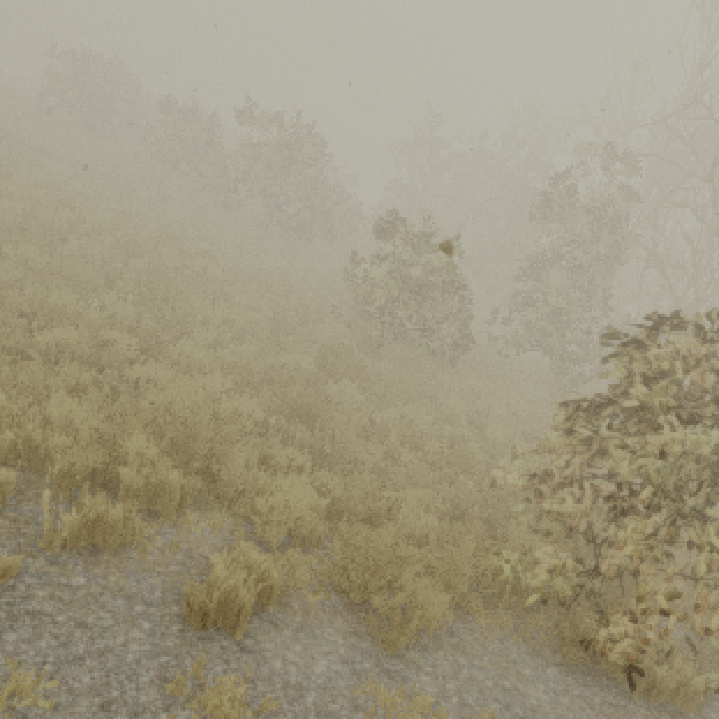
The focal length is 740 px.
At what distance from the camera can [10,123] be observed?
972 inches

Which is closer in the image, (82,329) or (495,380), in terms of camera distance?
(82,329)

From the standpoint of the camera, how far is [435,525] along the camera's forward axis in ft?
23.5

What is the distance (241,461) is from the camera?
22.9 feet

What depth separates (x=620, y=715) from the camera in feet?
17.8

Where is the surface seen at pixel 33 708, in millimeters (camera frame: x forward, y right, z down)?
(3832, -1668, 1818)

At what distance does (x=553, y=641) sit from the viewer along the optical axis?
6175mm

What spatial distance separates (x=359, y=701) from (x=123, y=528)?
2.20m

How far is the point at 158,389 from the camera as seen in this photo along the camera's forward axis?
766cm

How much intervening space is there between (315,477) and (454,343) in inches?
298

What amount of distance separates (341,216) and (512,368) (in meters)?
12.5

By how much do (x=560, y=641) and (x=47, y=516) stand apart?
4.11 m

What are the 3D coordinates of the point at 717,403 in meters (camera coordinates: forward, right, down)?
(5.84, 2.97, 0.37)

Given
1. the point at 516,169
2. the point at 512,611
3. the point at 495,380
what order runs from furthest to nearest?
the point at 516,169, the point at 495,380, the point at 512,611

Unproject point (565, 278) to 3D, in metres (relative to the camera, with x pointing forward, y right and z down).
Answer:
(15.20, 4.30, -1.62)

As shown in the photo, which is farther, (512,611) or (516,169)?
(516,169)

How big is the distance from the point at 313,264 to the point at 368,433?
1074cm

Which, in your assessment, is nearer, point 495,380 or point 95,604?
point 95,604

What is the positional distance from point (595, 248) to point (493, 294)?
14.1 meters

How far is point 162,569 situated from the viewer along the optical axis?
5.36 m

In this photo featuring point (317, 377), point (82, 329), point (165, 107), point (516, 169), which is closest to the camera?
point (82, 329)

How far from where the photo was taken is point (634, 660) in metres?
5.16

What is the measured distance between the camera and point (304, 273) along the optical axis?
17.9m
